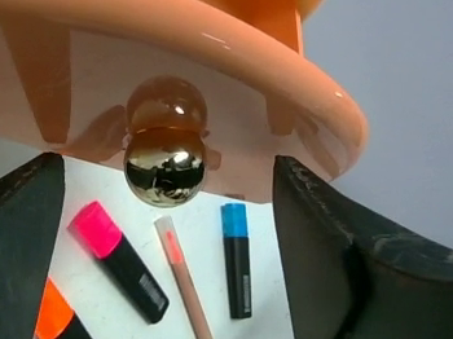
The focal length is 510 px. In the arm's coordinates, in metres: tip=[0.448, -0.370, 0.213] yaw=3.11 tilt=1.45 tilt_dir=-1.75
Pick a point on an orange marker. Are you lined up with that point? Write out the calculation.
Orange marker: pixel (62, 335)
Where the gripper would land if lowered vertically: (166, 165)
Offset right in the image ≈ 0.111 m (measured in the arm's xy plane; from this camera angle, the point appears left of the landing spot)
Offset up in the image ≈ -0.031 m
Image right, in the arm's axes = (cos(yaw), sin(yaw)) = (cos(3.11), sin(3.11)) = (-1.000, 0.032)
Image up, in the arm's axes = (-sin(yaw), cos(yaw)) = (-0.032, -1.000)
Move = offset right × image right + offset up × image up = 0.111 × (-1.000, 0.032) + (-0.031) × (-0.032, -1.000) = (-0.110, 0.035) m
New position = tip + move = (0.448, -0.370) + (-0.110, 0.035) = (0.338, -0.335) m
Distance to move = √((-0.110)² + 0.035²) = 0.115 m
Lined up (within 0.02 m)? 0.115 ≥ 0.02, so no
